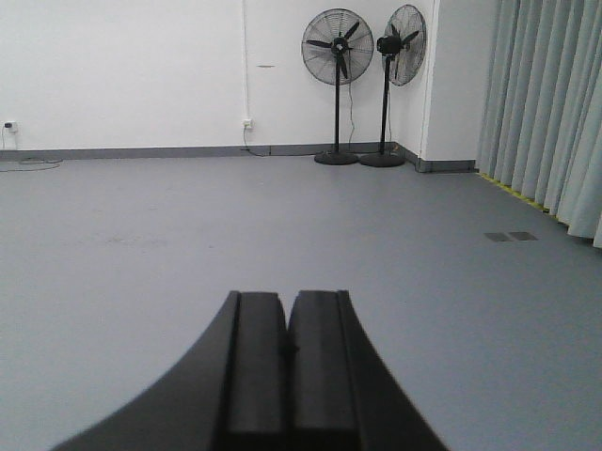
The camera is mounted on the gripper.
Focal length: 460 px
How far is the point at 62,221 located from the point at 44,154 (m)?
1.84

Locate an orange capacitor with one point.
not in view

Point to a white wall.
121,65

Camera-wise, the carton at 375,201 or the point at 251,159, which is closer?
carton not visible

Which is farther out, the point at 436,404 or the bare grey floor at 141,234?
bare grey floor at 141,234

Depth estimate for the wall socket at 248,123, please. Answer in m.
4.23

